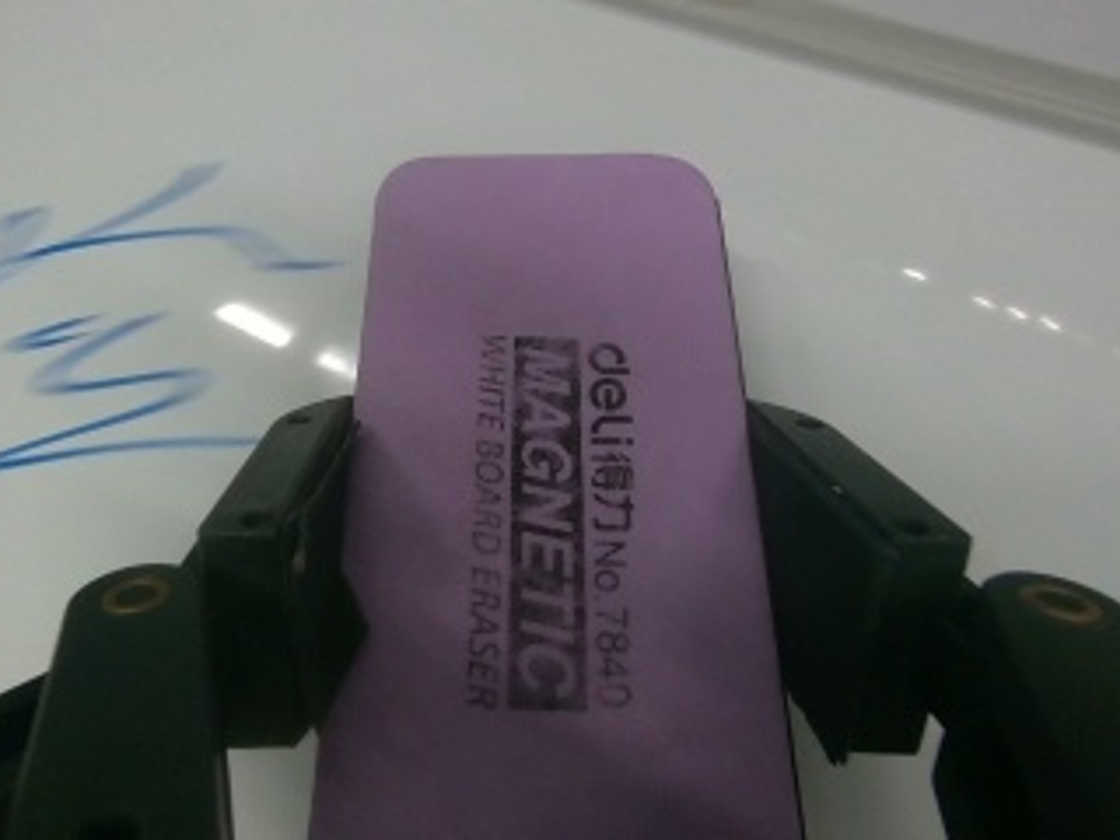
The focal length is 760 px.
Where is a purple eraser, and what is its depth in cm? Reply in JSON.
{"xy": [558, 708], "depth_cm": 7.5}
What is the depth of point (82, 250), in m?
0.145
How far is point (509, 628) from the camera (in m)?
0.078
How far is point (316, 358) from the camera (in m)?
0.133
